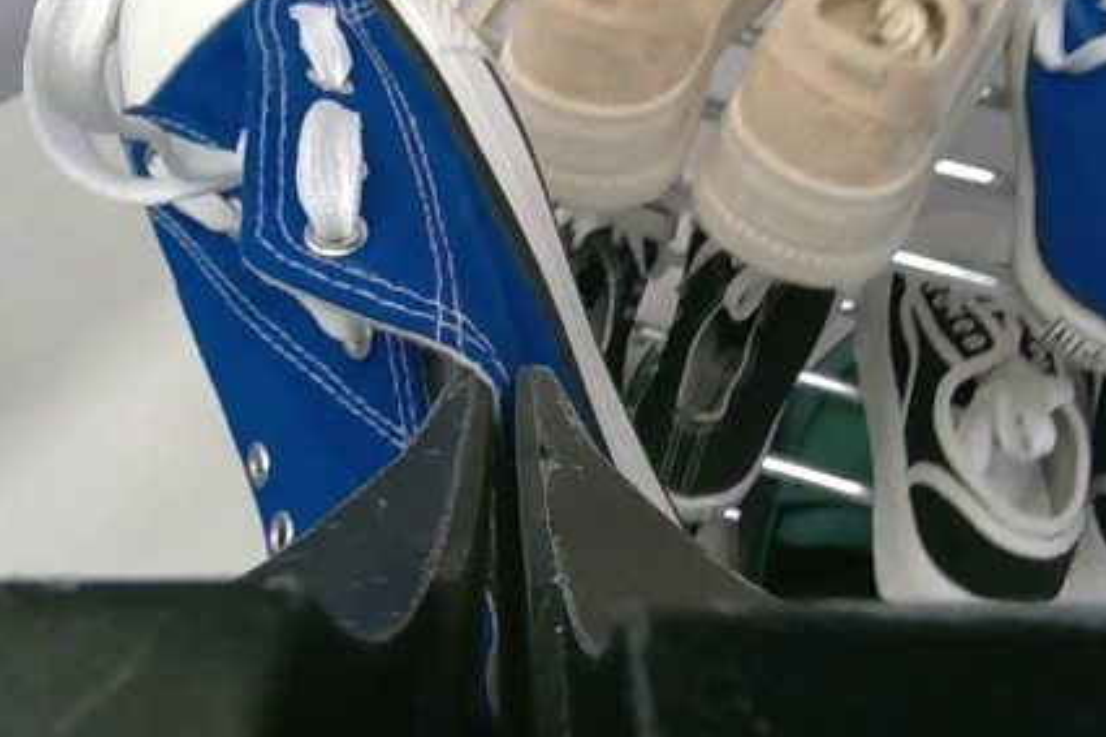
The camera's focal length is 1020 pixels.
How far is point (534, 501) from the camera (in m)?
0.094
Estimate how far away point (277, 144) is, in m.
0.178
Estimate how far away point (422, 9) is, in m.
0.179
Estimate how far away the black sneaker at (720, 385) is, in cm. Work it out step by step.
Real size ≈ 6.6 cm
Edges: (659, 358), (780, 413)
Apparent size = √((780 - 659)² + (413 - 358)²) = 133 px
Distance = focal length × real size / apparent size = 1020 × 6.6 / 133 = 50.6 cm
